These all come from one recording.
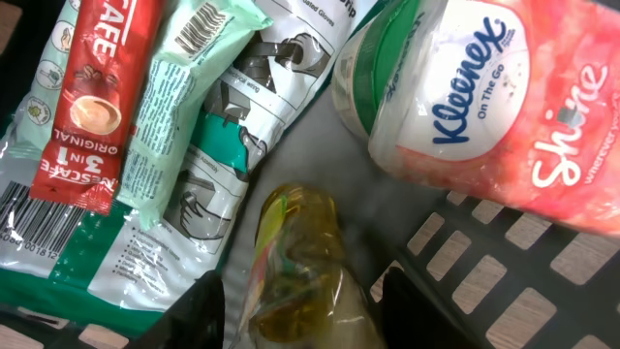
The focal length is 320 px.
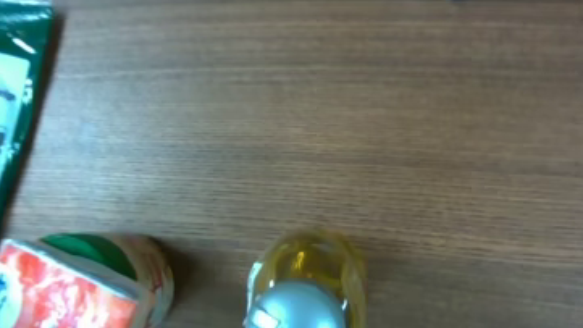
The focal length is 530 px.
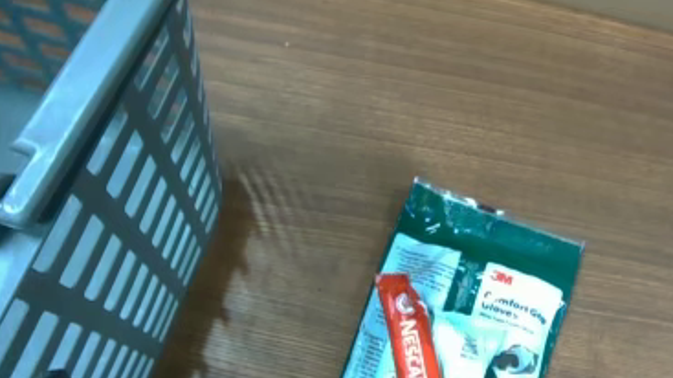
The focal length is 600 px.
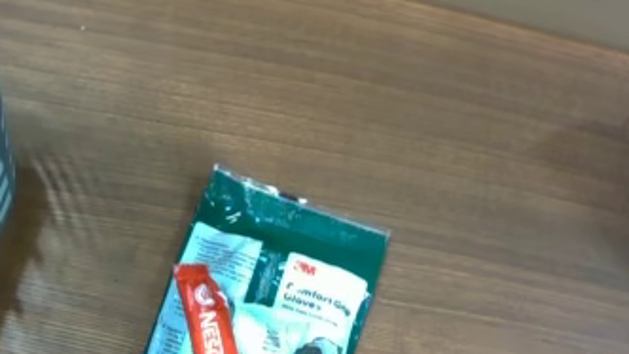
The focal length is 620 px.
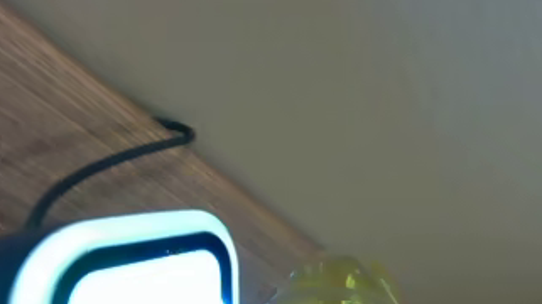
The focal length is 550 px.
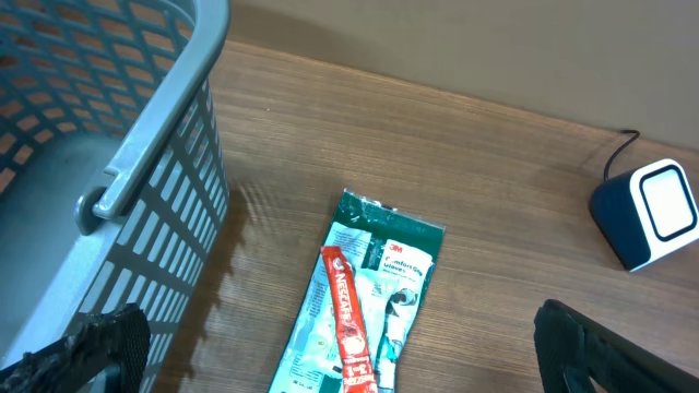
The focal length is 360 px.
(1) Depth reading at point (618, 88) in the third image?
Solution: approximately 49 centimetres
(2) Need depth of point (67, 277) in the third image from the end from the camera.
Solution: approximately 41 centimetres
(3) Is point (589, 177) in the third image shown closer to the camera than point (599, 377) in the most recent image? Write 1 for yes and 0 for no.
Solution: 0
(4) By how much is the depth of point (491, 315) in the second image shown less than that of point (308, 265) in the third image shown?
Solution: 14 centimetres
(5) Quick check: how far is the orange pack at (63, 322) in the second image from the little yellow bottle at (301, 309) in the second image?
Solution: approximately 12 centimetres
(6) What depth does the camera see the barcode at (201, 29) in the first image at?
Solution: approximately 14 centimetres
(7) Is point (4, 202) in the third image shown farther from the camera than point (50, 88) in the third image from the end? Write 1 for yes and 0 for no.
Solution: 0
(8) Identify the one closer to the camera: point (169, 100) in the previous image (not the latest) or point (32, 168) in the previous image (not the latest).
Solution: point (32, 168) in the previous image (not the latest)
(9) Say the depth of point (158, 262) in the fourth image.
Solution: approximately 42 centimetres
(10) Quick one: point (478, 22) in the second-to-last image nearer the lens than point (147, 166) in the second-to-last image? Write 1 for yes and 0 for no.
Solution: 1
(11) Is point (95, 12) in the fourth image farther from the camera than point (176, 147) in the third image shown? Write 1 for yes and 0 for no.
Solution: 1
